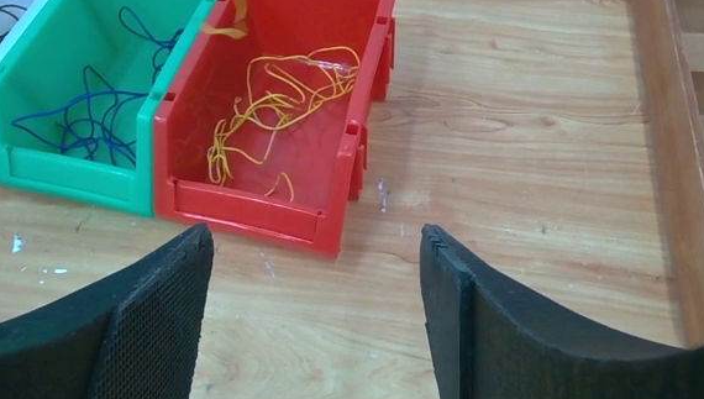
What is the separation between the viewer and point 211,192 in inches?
12.53

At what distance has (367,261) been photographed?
343 millimetres

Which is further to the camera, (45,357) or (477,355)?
(477,355)

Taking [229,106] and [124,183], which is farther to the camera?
[229,106]

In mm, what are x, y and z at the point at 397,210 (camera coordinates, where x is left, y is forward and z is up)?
(-30, 360, -7)

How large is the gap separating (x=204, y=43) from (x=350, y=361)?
217 mm

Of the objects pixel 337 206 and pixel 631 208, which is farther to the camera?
pixel 631 208

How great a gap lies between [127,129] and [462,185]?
25.2 centimetres

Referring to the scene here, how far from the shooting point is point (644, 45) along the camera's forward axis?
0.407m

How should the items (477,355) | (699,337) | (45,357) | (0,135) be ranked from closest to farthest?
1. (45,357)
2. (477,355)
3. (699,337)
4. (0,135)

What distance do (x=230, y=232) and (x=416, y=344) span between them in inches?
5.53

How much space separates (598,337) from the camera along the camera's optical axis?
7.6 centimetres

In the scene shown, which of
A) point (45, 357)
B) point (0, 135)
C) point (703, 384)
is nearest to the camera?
point (703, 384)

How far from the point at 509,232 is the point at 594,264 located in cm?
5.4

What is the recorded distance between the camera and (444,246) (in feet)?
0.411

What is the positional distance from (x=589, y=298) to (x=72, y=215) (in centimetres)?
34.6

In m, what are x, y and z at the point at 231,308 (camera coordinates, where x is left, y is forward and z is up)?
(0.075, 0.333, -0.067)

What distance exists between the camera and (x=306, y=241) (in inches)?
12.46

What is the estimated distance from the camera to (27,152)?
340 mm

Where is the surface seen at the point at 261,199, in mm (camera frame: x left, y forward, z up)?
(54, 316, 0)

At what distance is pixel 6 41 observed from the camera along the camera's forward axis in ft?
1.130

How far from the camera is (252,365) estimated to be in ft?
1.037

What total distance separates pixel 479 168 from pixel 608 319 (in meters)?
0.123
